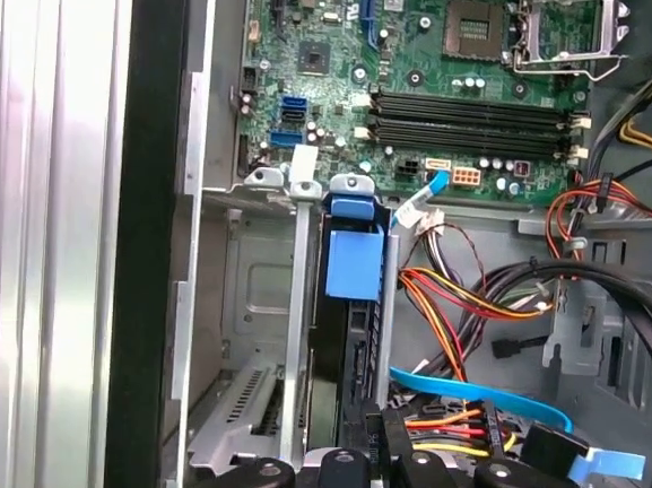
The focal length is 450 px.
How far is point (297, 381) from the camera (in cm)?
18.3
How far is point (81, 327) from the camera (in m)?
0.333
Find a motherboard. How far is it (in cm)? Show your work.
Pixel: (387, 72)
Endpoints: (241, 73), (588, 92)
Size in the image = sqrt((588 - 241)**2 + (92 - 73)**2) = 348 px
True size ~ 24.7 cm
Depth = focal length * true size / size in the image = 450 * 24.7 / 348 = 31.9 cm
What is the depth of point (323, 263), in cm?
18.1
